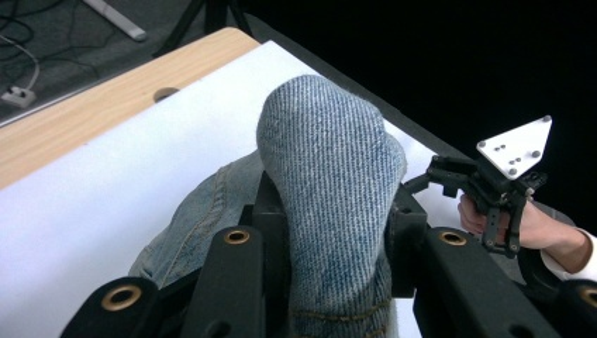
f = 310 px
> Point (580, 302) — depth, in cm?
5.5
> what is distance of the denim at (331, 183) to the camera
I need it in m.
0.068
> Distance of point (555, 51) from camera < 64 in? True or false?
true
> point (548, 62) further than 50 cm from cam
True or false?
true
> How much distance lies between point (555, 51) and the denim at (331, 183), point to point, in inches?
47.9
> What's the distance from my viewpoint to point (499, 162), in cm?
31.7
